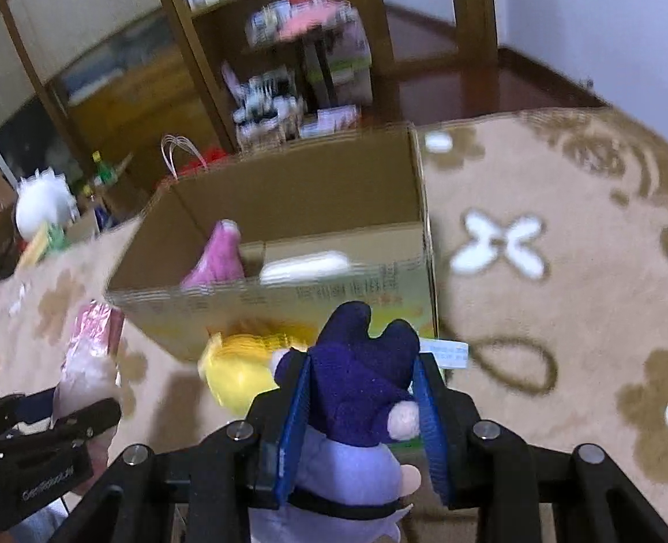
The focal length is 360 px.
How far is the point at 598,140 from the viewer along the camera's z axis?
1.153ft

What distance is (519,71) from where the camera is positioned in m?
1.59

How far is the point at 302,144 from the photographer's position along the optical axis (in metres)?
0.28

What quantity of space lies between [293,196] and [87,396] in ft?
0.79

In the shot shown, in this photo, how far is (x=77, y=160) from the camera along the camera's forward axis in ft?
4.11

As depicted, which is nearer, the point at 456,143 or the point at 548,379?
the point at 548,379

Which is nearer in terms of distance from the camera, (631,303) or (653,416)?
(653,416)

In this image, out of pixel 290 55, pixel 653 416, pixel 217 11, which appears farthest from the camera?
pixel 290 55

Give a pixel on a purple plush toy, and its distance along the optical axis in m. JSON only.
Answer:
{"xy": [352, 408], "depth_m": 0.102}

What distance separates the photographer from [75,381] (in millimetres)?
168

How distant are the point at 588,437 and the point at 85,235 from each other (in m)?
1.21

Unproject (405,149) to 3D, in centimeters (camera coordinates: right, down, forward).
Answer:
(5.6, -9.9, 27.2)

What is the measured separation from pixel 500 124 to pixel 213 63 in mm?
1158

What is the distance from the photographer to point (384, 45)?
64.06 inches

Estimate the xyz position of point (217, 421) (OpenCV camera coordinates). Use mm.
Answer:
(-98, 124, 267)

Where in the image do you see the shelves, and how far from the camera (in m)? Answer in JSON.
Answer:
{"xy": [271, 34], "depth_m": 1.055}

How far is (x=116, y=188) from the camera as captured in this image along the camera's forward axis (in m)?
1.07

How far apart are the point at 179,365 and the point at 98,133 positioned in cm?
147.9

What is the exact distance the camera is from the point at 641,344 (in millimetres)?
193
